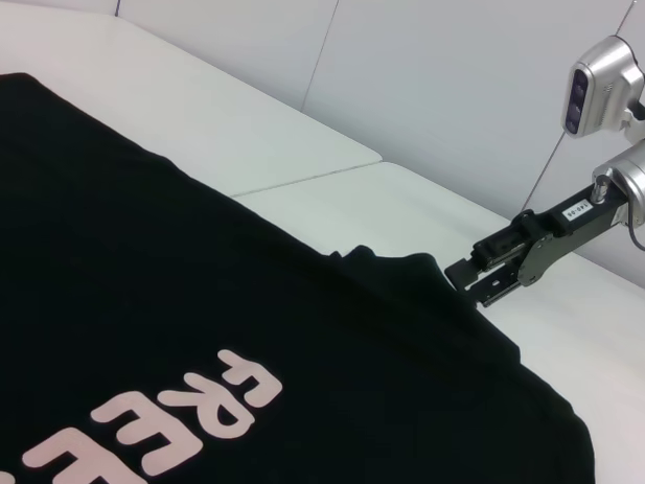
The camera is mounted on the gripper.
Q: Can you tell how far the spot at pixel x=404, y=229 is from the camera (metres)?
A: 0.680 metres.
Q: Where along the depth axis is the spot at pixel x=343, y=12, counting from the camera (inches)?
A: 35.2 inches.
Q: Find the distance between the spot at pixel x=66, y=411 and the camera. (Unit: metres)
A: 0.304 metres.
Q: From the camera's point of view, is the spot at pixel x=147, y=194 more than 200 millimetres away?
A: Yes.
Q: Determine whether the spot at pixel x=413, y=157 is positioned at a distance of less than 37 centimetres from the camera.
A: No.
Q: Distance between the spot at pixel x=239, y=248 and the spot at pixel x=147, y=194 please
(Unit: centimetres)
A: 9.4 centimetres.
